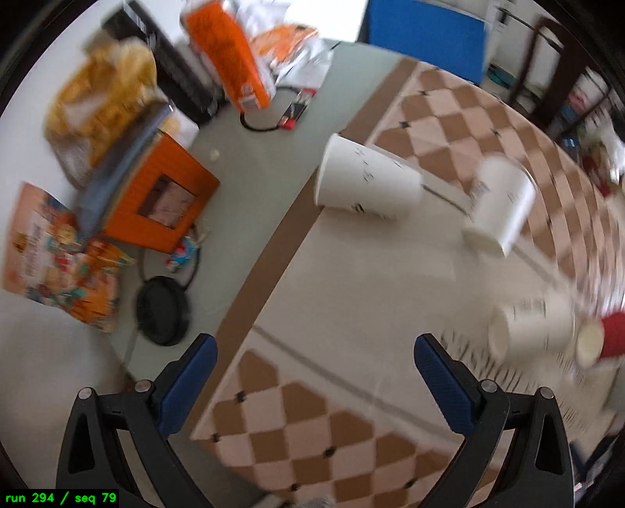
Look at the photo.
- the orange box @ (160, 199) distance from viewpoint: 21.2 cm
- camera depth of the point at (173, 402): 6.8 cm
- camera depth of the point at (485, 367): 20.2 cm
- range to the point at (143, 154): 16.5 cm
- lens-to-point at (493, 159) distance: 17.9 cm
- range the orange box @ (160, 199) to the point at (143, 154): 5.8 cm
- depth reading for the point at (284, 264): 25.5 cm
